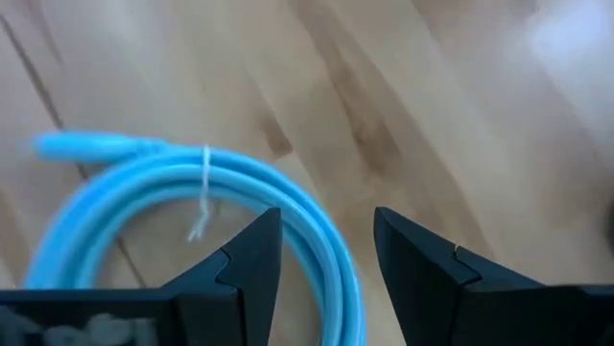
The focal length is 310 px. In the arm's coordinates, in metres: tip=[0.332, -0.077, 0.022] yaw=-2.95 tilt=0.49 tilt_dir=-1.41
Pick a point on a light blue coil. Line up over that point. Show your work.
Light blue coil: at (154, 176)
Where the gripper would land: (331, 222)
Offset right in the image ~ -0.068 m
Offset up in the image ~ 0.017 m
Image right, in the arm's axes = (cos(yaw), sin(yaw)) = (cos(-2.95), sin(-2.95)) = (-0.982, -0.190)
Image up, in the arm's axes = (-sin(yaw), cos(yaw)) = (0.190, -0.982)
Move = offset right * image right + offset up * image up = -0.068 * (-0.982, -0.190) + 0.017 * (0.190, -0.982) = (0.070, -0.004) m
Target = tip + move = (0.332, -0.077) + (0.070, -0.004) = (0.402, -0.081) m
Length of the move = sqrt(0.070**2 + (-0.004)**2) = 0.070 m
Lined up before the move (within 0.02 m)? 0.070 >= 0.02, so no
